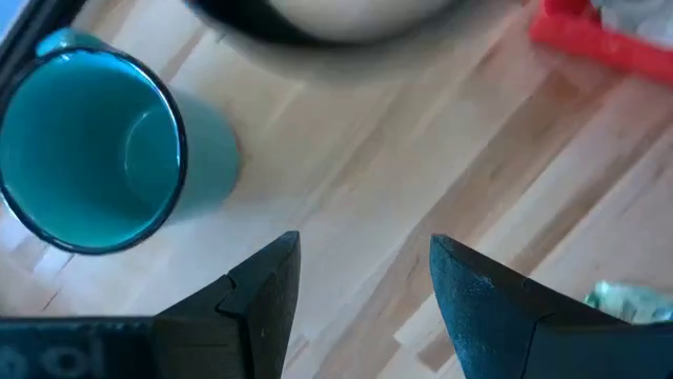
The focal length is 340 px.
**Between the surface at (391, 34) and the surface at (28, 105), which is at greater depth? Tell me briefly.**
The more distant is the surface at (391, 34).

**Between the surface at (500, 302) and the surface at (439, 231), which is at greater depth? Tell me briefly.**
The more distant is the surface at (439, 231).

**Between the surface at (179, 208) and the surface at (266, 327), which is at greater depth? Tell me briefly.**
The more distant is the surface at (179, 208).

**So how far away from us is the surface at (453, 35) in this picture? No need to be exact. Tell me briefly.**
25 cm from the camera.

**How far would I have to move to get from the surface at (391, 34) to the surface at (179, 208) in a straight line? No need to be exact. Tell me briefly.**
19 cm or so.

